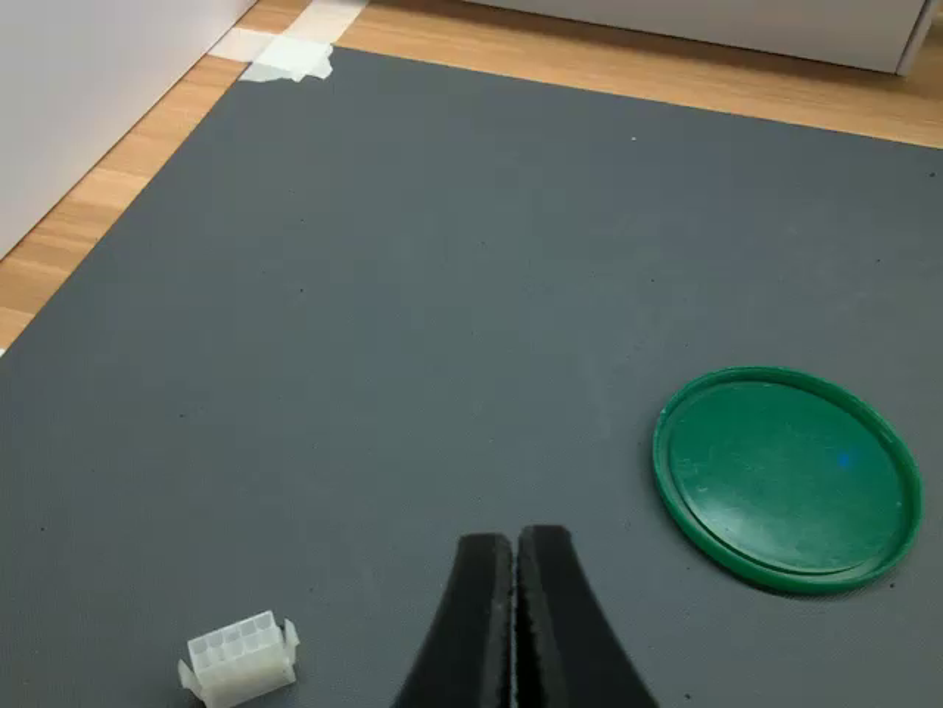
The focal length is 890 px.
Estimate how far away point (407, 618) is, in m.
0.27
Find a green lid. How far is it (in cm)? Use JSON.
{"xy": [786, 477], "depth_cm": 29.8}
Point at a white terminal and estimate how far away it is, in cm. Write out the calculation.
Position in the image: (240, 660)
Endpoints: (182, 685), (299, 640)
Size in pixels = sqrt((299 - 182)^2 + (685 - 640)^2) = 125 px
True size ≈ 3.3 cm
Distance from the camera = focal length * true size / size in pixels = 890 * 3.3 / 125 = 23.5 cm
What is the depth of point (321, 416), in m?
0.32
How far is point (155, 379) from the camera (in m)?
0.33
